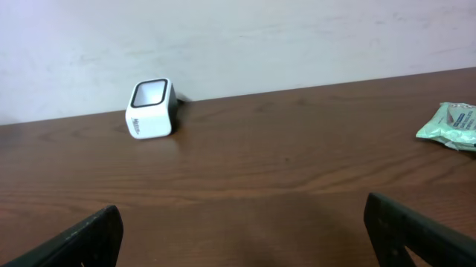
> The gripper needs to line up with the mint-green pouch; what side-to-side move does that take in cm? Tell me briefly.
Around 30.2 cm to the right.
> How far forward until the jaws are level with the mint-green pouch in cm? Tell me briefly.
About 24.0 cm, forward only.
